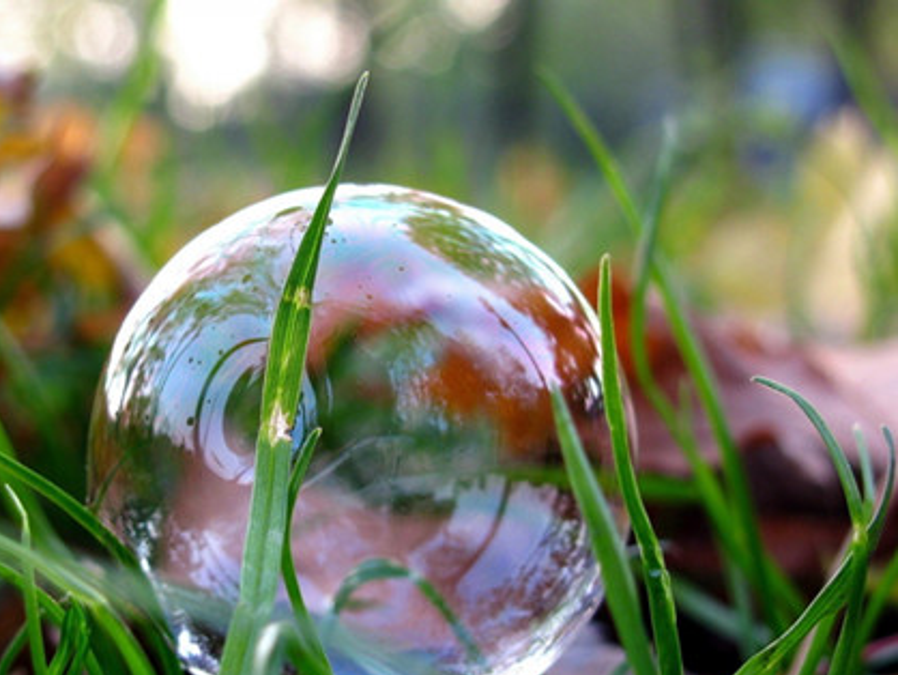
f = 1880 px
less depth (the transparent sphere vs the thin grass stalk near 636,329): the transparent sphere
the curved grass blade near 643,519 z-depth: 18.4 centimeters
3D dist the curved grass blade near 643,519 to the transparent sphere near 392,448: 3.3 centimeters
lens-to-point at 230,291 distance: 20.5 centimeters
